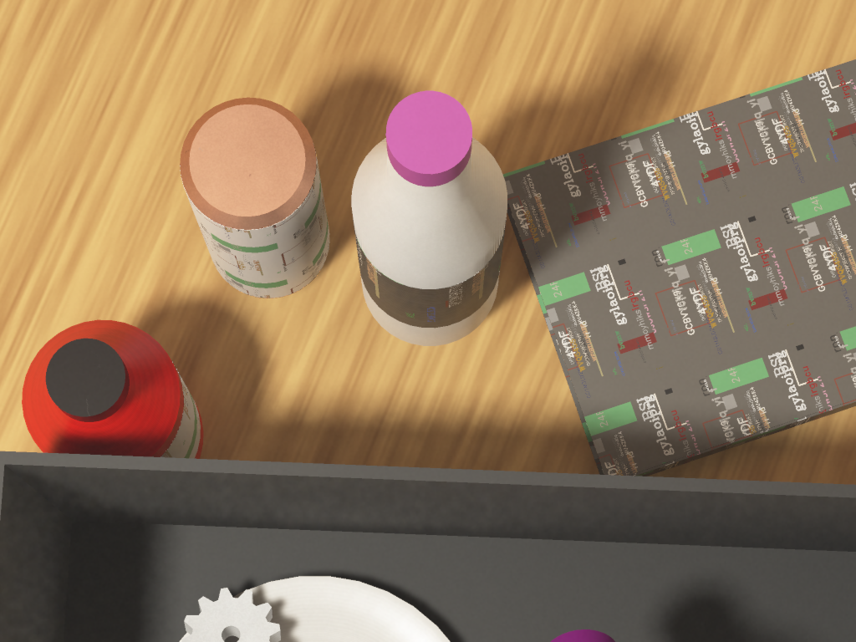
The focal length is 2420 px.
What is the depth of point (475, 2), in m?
1.090
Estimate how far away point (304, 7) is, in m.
1.089
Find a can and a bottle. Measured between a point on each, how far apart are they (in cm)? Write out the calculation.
Can: pixel (257, 196), depth ≈ 93.3 cm
Bottle: pixel (109, 395), depth ≈ 90.9 cm
Offset in the image plane ≈ 9.3 cm
Depth offset = 93.3 − 90.9 = 2.4 cm
Straight-line distance = √(offset in the image plane² + depth offset²) = √(9.3² + 2.4²) = 9.6 cm
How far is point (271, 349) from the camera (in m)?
1.058
